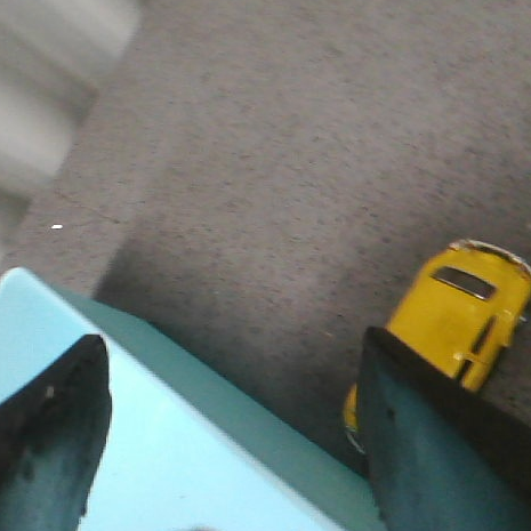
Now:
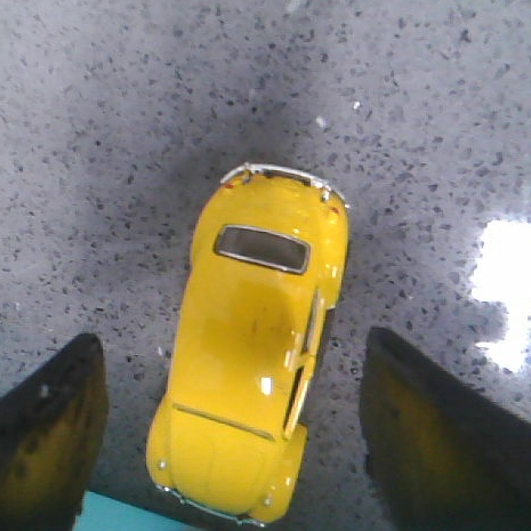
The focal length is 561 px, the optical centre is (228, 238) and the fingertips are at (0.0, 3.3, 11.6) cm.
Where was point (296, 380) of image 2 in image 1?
[464, 367]
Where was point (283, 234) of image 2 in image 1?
[481, 277]
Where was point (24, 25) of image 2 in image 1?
[353, 145]
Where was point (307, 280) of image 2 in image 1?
[489, 302]
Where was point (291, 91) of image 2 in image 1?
[515, 205]
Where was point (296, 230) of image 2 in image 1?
[491, 278]
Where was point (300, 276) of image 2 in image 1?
[484, 302]
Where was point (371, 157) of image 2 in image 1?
out of view
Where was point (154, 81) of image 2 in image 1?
[422, 186]
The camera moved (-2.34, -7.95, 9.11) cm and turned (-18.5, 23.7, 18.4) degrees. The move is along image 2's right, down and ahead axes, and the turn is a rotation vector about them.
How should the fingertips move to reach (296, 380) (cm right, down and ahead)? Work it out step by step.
In image 1: (464, 367)
Lens distortion: small
Corrected for the turn = (464, 367) rotated by (18.5, -23.7, -18.4) degrees = (218, 143)
Disparity in y = 143 − 380 = -237 px
Pixels from centre = 143 − 238 = -95 px
Depth = (focal length × move down − pixels from centre × move ahead) ÷ disparity = (561 × (-7.95) − (-95) × 9.11) ÷ (-237) = (-4459.95 − (-865.45)) ÷ (-237) = -3594.5 ÷ (-237) = 15.2 cm
Right of the camera = (x − centre x) × depth ÷ focal length = (296 − 228) × 15.2 ÷ 561 = 1.8 cm
Down from the camera = (y − centre y) × depth ÷ focal length = (380 − 238) × 15.2 ÷ 561 = 3.8 cm
Offset = (right, down, depth) − fingertips = (1.8, 3.8, 15.2) − (0.0, 3.3, 11.6) = (1.8, 0.5, 3.6) cm
Between the fingers? no
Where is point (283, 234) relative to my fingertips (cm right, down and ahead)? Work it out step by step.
In image 1: (481, 277)
Lens distortion: small
Corrected for the turn = (481, 277) rotated by (18.5, -23.7, -18.4) degrees = (211, 55)
Disparity in y = 55 − 234 = -179 px
Pixels from centre = 55 − 238 = -183 px
Depth = (focal length × move down − pixels from centre × move ahead) ÷ disparity = (561 × (-7.95) − (-183) × 9.11) ÷ (-179) = (-4459.95 − (-1667.13)) ÷ (-179) = -2792.82 ÷ (-179) = 15.6 cm
Right of the camera = (x − centre x) × depth ÷ focal length = (283 − 228) × 15.6 ÷ 561 = 1.5 cm
Down from the camera = (y − centre y) × depth ÷ focal length = (234 − 238) × 15.6 ÷ 561 = -0.1 cm
Offset = (right, down, depth) − fingertips = (1.5, -0.1, 15.6) − (0.0, 3.3, 11.6) = (1.5, -3.4, 4.0) cm
Between the fingers? no
